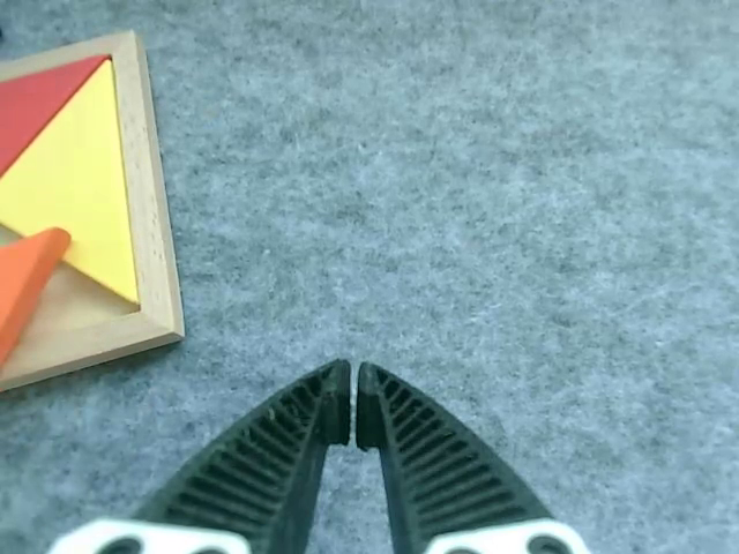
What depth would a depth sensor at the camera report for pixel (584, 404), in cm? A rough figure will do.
15 centimeters.
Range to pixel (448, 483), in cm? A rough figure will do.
9 centimeters.
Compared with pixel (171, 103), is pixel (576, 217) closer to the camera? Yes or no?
Yes.
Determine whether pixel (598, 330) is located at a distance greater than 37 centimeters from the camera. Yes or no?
No.
